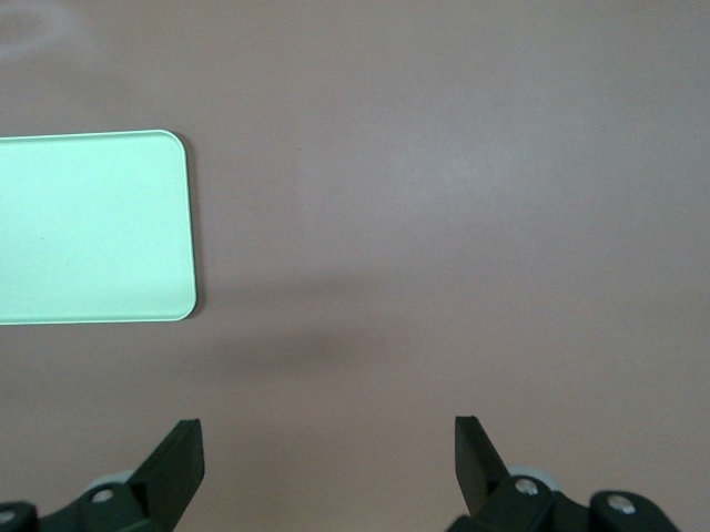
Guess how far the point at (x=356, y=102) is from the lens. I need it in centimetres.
57.2 centimetres
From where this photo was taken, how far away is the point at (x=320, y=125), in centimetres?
57.9 centimetres
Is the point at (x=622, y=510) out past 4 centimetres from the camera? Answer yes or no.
yes
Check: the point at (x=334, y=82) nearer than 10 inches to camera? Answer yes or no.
no
